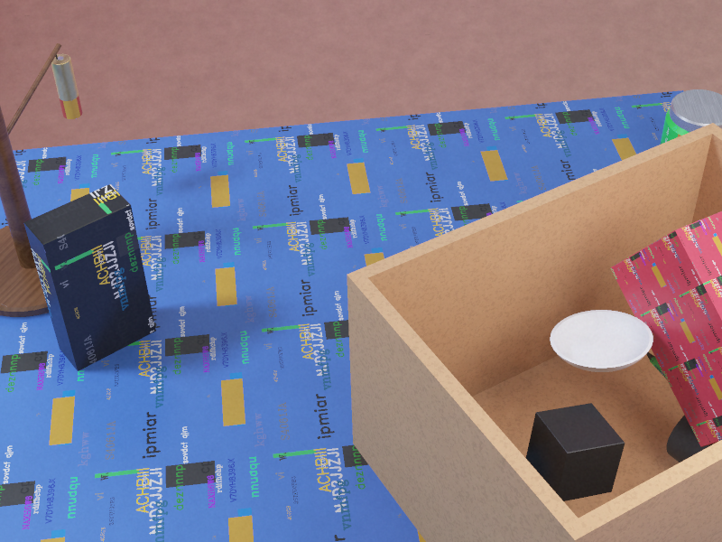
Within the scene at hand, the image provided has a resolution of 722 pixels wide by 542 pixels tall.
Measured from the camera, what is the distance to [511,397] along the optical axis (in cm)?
113.9

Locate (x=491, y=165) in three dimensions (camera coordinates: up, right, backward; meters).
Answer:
(0.128, 0.159, -1.414)

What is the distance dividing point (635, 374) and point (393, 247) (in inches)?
12.16

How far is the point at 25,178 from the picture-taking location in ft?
4.634

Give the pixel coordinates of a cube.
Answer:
(575, 451)

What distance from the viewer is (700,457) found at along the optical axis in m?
0.812

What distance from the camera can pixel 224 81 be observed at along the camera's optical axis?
2747 mm

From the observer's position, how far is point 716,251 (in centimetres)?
97.0

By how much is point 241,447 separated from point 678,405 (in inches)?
16.69

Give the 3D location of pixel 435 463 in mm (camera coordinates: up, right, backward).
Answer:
(-155, 60, -935)

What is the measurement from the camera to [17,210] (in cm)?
121.7

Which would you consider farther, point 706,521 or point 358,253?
point 358,253

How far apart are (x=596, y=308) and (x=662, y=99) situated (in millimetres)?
459

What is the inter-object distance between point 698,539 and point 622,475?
7.50 inches

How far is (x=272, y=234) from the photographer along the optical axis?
1328 mm

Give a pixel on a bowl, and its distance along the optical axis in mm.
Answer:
(601, 340), 1028 mm

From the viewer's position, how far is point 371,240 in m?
1.317

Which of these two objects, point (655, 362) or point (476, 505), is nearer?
point (476, 505)

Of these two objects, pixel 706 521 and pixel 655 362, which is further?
pixel 655 362
